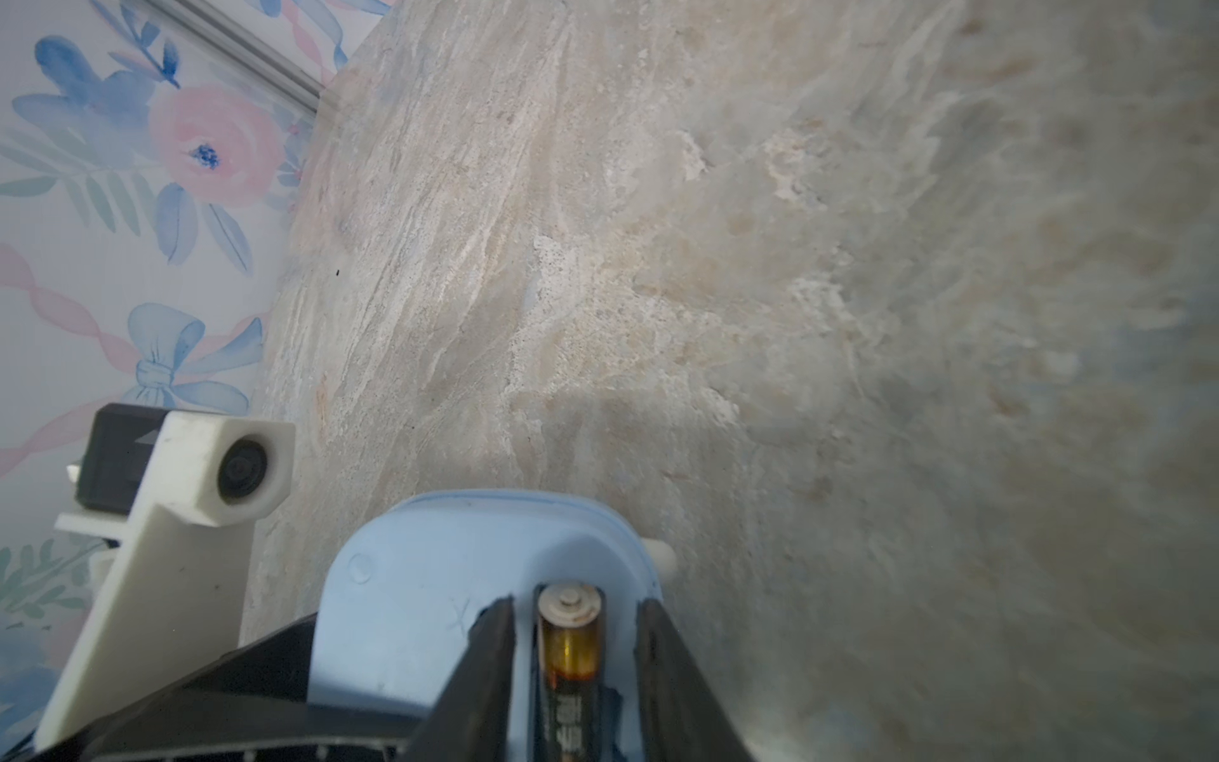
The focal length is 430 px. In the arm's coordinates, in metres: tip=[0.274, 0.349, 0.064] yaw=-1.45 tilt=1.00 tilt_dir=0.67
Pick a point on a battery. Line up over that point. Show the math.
Battery: pixel (569, 601)
Spot straight below the gripper: (585, 624)
Offset right in the image: about 0.005 m, after correcting for the viewing angle (in raw pixels, the point is left of the landing spot)
Offset up in the image: about 0.005 m
Image right, in the arm's axes = (cos(yaw), sin(yaw)) = (cos(-1.45), sin(-1.45)) = (0.121, -0.993)
Image up, in the arm's axes = (-sin(yaw), cos(yaw)) = (0.993, 0.121)
Move = offset right * image right + offset up * image up = 0.005 * (0.121, -0.993) + 0.005 * (0.993, 0.121) = (0.006, -0.004) m
Target = tip + move = (0.274, 0.349) + (0.006, -0.004) = (0.280, 0.345) m
Distance to move = sqrt(0.006^2 + (-0.004)^2) = 0.007 m
Lined up before the move (within 0.02 m)? 0.007 < 0.02, so yes
